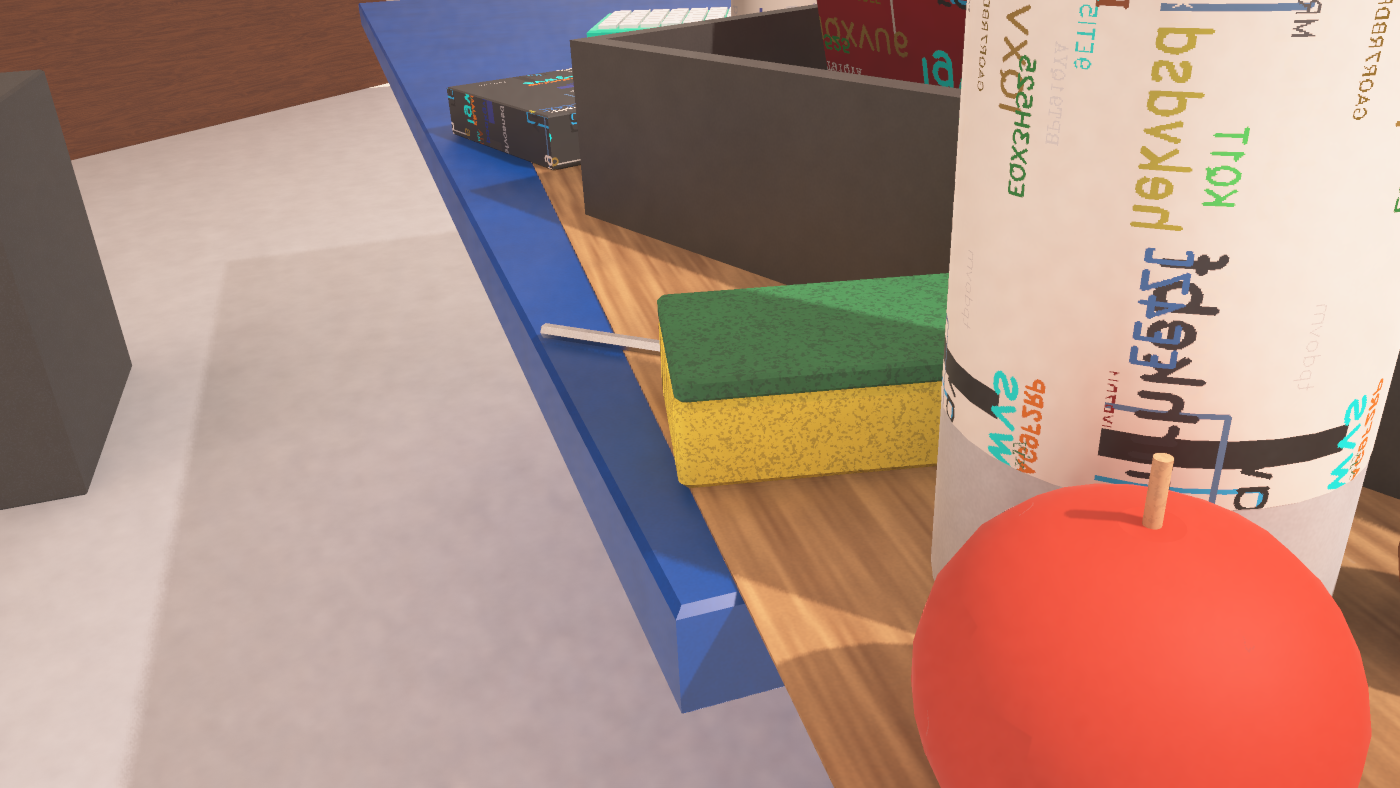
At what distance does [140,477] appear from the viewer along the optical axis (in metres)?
1.567

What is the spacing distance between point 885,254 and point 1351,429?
187 mm

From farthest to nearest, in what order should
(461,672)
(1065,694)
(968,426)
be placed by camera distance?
(461,672) → (968,426) → (1065,694)

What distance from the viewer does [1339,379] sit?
0.539ft

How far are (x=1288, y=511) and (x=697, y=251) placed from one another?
0.278 m

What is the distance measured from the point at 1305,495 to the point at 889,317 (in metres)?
0.121

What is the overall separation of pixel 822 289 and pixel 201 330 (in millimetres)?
2056

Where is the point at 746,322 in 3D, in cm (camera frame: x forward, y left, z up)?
(27.8, -1.2, 1.9)

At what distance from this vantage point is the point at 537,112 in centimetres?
55.0

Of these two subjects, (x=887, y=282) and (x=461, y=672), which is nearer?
(x=887, y=282)

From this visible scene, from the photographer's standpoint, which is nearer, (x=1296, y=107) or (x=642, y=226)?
(x=1296, y=107)

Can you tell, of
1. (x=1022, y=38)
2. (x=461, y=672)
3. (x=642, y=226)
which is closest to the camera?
(x=1022, y=38)

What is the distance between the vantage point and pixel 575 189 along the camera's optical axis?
1.700 feet

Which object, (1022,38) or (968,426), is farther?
(968,426)

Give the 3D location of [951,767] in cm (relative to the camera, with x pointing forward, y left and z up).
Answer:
(14.4, -3.4, -5.0)

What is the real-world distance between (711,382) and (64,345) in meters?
1.593

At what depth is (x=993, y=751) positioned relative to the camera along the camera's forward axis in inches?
5.35

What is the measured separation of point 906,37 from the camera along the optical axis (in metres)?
0.429

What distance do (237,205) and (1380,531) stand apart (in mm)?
3075

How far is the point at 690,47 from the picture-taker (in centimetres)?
47.4

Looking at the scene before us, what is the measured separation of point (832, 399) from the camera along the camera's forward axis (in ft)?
0.831

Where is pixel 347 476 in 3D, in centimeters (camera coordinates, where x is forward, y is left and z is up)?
(154.5, 51.0, -11.9)

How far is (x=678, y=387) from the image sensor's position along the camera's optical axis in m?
0.248
